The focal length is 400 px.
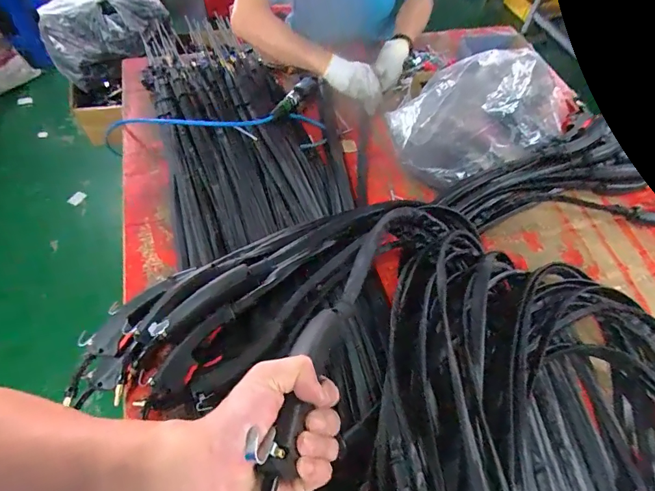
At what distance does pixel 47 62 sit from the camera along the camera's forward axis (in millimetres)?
2126

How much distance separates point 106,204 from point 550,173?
1.727 metres

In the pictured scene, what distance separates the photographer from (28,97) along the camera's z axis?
2154 mm

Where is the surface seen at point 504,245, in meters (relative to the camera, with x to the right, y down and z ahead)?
(0.375, 0.001, 0.851)

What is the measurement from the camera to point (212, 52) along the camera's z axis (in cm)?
103.4

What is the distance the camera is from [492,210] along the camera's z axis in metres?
0.875

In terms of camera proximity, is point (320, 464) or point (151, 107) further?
point (151, 107)

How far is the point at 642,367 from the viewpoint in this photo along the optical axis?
71.3 centimetres

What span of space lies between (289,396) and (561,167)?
0.896 metres

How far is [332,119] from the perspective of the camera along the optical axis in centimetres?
100.9

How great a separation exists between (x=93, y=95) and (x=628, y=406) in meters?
1.630

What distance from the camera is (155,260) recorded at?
2.544 feet

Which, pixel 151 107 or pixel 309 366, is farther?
pixel 151 107

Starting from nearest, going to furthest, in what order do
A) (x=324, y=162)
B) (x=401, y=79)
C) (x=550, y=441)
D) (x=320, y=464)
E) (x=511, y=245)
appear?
1. (x=320, y=464)
2. (x=550, y=441)
3. (x=511, y=245)
4. (x=324, y=162)
5. (x=401, y=79)

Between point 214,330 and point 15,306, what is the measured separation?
1.777 meters

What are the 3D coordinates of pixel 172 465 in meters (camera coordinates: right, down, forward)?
(-0.105, 0.148, 0.271)

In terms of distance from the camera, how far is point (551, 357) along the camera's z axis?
684 millimetres

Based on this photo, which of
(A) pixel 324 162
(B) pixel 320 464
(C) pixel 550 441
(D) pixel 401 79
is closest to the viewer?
(B) pixel 320 464

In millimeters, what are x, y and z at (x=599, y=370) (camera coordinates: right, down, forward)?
(492, 226, 727)

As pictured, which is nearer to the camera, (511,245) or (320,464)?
(320,464)

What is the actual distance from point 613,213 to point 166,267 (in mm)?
983

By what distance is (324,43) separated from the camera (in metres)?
1.268

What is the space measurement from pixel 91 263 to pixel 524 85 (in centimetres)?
190.3
